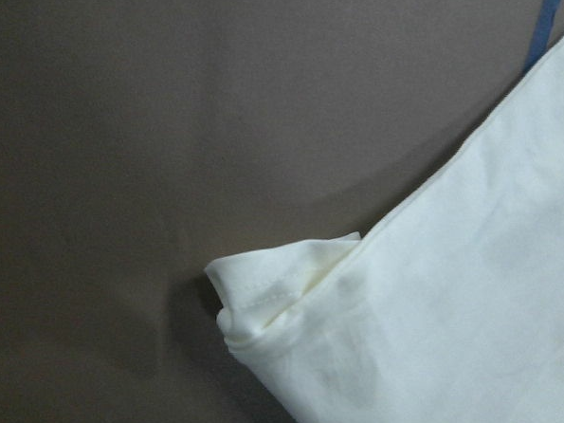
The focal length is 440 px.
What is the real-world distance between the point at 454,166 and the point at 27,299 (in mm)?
187

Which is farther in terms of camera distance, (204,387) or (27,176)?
(204,387)

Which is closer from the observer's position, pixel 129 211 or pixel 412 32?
pixel 129 211

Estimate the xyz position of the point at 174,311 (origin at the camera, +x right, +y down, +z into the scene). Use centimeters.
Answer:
(-4.4, 4.1, 18.2)

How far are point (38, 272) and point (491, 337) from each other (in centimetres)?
20.2

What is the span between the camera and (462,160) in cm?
20.3

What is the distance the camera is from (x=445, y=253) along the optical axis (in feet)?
0.657

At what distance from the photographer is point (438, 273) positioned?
0.199 meters

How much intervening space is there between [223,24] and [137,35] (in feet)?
0.110

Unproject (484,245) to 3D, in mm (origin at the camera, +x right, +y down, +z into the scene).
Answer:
(96, 16, 209)

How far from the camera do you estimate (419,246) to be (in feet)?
0.639

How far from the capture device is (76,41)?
163 mm

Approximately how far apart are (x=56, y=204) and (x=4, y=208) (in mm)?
18

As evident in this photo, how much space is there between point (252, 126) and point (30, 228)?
0.094m

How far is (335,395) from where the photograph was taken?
175 mm

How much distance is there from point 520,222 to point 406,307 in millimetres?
76

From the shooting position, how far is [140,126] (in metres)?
0.172

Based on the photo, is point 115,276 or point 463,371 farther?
point 463,371

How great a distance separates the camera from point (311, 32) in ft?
0.608

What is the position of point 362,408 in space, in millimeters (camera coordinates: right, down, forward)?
(33, 80, 180)

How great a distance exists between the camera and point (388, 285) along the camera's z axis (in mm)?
187
